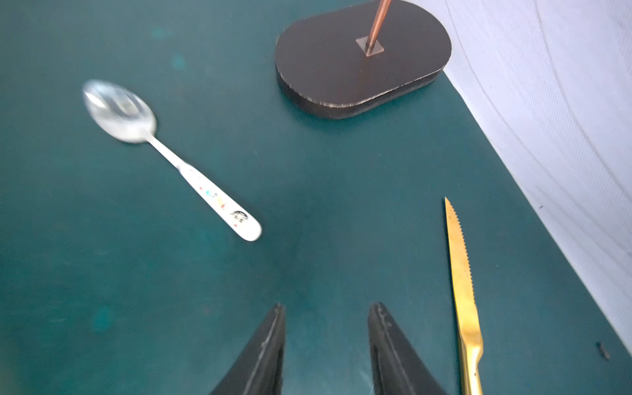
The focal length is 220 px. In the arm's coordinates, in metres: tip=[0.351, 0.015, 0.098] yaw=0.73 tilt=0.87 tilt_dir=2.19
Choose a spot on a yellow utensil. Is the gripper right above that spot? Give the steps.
Yellow utensil: pixel (470, 339)
Where the gripper would land: (302, 310)
Error right in the picture ≈ 0.141 m
Error up in the picture ≈ -0.021 m
Picture right, in the arm's axes = (cos(yaw), sin(yaw)) = (cos(0.73), sin(0.73)) = (0.745, 0.667)
Picture up, in the arm's axes = (-sin(yaw), cos(yaw)) = (-0.667, 0.745)
Move = error right × picture right + error up × picture up = 0.141 × (0.745, 0.667) + (-0.021) × (-0.667, 0.745) = (0.119, 0.078) m
Target = tip + move = (0.351, 0.015) + (0.119, 0.078) = (0.470, 0.093) m
Distance to move = √(0.119² + 0.078²) = 0.142 m
Lined up (within 0.02 m)? 0.142 ≥ 0.02, so no
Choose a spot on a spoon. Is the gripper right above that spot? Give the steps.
Spoon: pixel (117, 109)
Where the gripper would land: (302, 310)
Error right in the picture ≈ -0.177 m
Error up in the picture ≈ 0.156 m
Picture right, in the arm's axes = (cos(yaw), sin(yaw)) = (cos(0.73), sin(0.73)) = (0.745, 0.667)
Picture up, in the arm's axes = (-sin(yaw), cos(yaw)) = (-0.667, 0.745)
Move = error right × picture right + error up × picture up = -0.177 × (0.745, 0.667) + 0.156 × (-0.667, 0.745) = (-0.236, -0.002) m
Target = tip + move = (0.351, 0.015) + (-0.236, -0.002) = (0.115, 0.013) m
Distance to move = √((-0.236)² + (-0.002)²) = 0.236 m
Lined up (within 0.02 m)? 0.236 ≥ 0.02, so no
